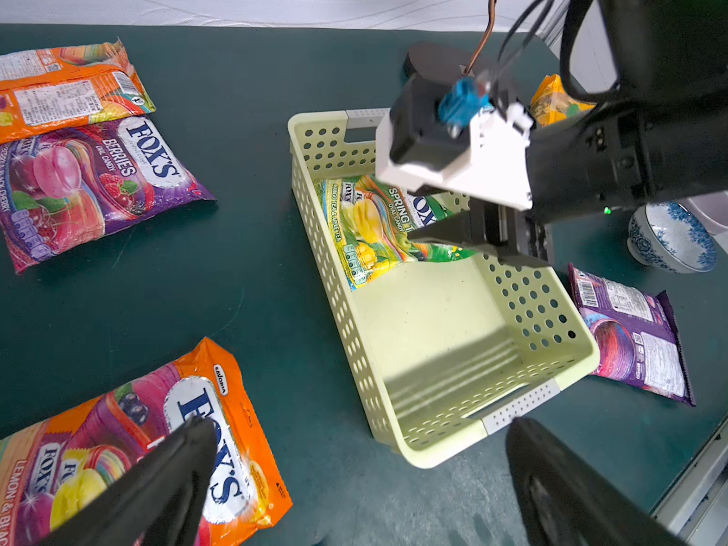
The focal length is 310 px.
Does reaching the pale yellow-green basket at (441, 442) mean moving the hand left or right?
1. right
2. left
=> 1. right
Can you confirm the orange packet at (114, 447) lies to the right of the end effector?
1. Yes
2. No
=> 2. No
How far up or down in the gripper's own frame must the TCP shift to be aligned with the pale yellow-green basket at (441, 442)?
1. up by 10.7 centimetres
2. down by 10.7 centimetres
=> 2. down by 10.7 centimetres
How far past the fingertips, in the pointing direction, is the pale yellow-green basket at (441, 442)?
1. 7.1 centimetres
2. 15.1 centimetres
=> 1. 7.1 centimetres
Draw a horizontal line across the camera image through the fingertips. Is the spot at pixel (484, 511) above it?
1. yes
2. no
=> 2. no
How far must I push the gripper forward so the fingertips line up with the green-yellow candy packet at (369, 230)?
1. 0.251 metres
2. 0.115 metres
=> 1. 0.251 metres
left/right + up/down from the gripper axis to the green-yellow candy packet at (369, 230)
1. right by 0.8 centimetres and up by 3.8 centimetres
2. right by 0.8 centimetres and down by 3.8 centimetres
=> 2. right by 0.8 centimetres and down by 3.8 centimetres
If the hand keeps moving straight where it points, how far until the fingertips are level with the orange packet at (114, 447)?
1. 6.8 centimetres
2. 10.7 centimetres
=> 1. 6.8 centimetres
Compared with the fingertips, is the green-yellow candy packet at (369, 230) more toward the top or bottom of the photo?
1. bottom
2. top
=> 2. top
